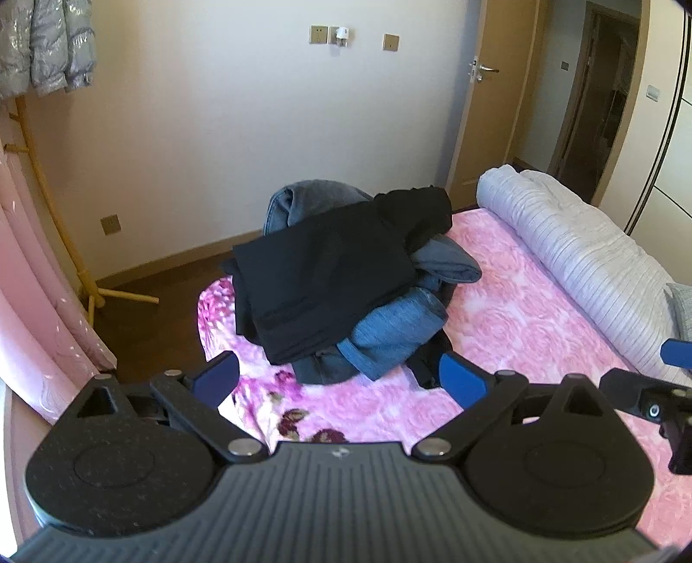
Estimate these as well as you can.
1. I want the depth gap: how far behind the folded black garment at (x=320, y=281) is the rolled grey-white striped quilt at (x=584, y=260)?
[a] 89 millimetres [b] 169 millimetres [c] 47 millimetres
[b] 169 millimetres
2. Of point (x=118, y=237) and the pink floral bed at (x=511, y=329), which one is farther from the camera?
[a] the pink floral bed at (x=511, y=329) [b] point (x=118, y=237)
[b] point (x=118, y=237)
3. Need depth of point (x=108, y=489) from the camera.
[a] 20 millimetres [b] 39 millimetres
[b] 39 millimetres
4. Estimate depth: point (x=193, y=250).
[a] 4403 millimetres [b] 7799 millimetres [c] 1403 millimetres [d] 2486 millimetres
[c] 1403 millimetres
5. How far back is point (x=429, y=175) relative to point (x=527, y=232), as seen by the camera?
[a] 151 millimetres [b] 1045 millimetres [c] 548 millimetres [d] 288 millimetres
[b] 1045 millimetres
